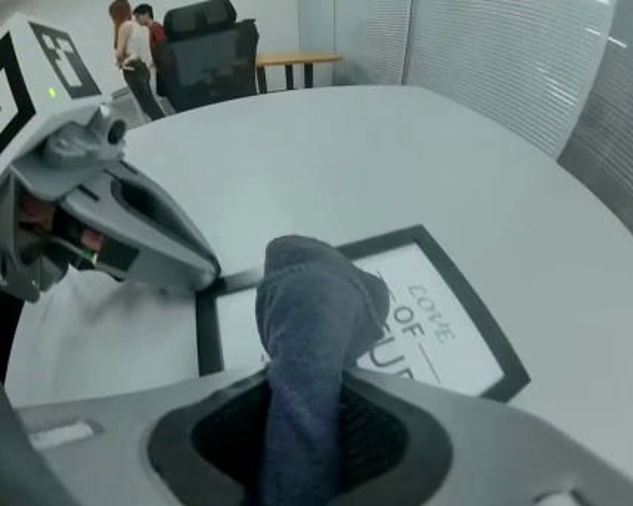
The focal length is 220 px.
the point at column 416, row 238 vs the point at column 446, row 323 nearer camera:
point at column 446, row 323
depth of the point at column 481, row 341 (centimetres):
13.7
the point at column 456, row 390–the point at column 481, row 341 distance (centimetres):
4.2
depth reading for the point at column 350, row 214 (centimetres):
22.2
